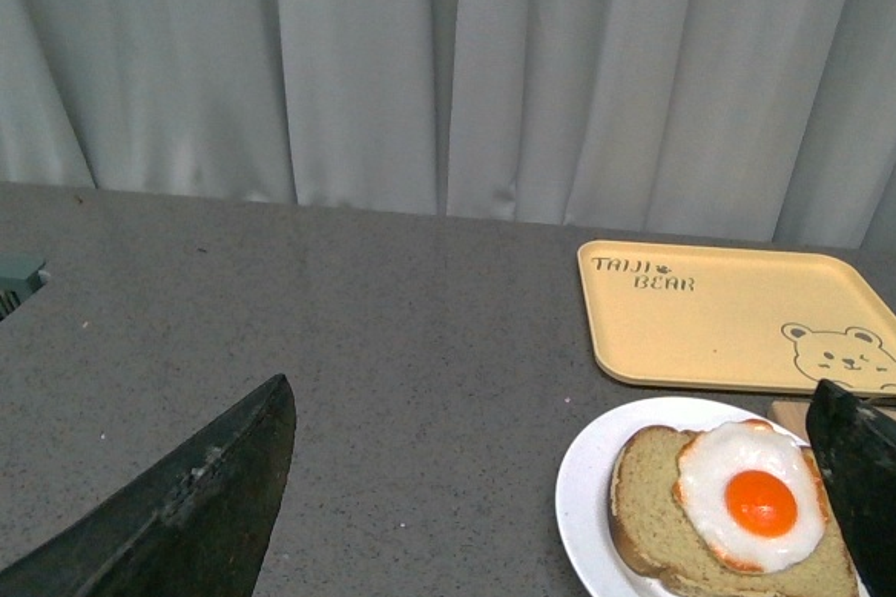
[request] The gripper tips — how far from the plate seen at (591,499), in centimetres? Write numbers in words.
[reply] Thirty-two centimetres.
